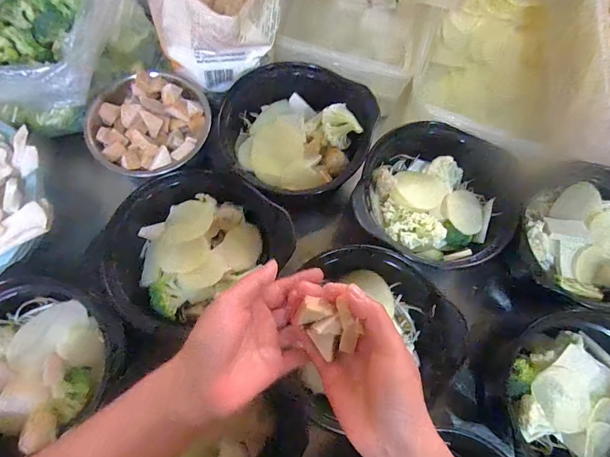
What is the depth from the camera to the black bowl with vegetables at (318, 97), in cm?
45.5
